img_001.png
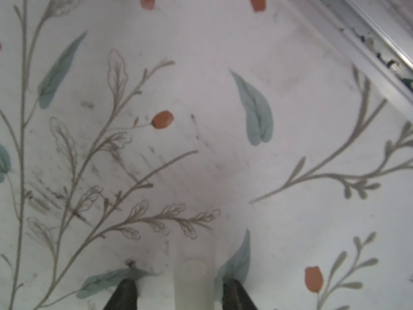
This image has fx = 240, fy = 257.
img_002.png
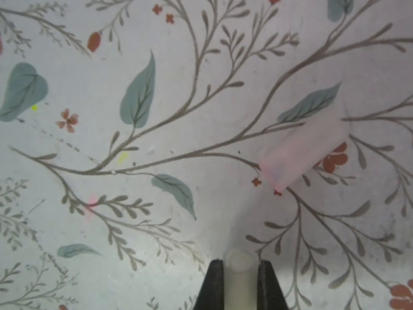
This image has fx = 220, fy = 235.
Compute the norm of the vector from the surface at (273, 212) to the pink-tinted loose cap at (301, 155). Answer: 2.8 cm
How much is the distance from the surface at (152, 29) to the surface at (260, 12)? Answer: 4.8 cm
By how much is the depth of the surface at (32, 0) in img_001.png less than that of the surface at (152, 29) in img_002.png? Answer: 2.6 cm
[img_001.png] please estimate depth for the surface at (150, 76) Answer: 8.3 cm
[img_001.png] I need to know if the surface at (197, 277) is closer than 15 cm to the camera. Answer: yes
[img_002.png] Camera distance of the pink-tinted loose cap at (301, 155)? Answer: 9.2 cm
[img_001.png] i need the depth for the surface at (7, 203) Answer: 8.4 cm
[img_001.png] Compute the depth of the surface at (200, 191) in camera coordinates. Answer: 9.0 cm
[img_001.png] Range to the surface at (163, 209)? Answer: 9.0 cm
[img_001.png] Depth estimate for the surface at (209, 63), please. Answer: 8.4 cm
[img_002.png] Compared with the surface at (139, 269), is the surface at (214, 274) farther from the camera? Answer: no
